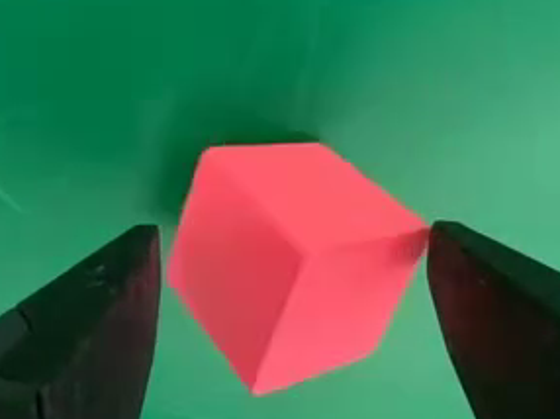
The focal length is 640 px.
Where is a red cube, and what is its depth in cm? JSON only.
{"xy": [286, 257], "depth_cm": 8.7}
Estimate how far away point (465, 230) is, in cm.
9.8
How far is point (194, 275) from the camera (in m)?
0.101
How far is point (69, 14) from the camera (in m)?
0.099
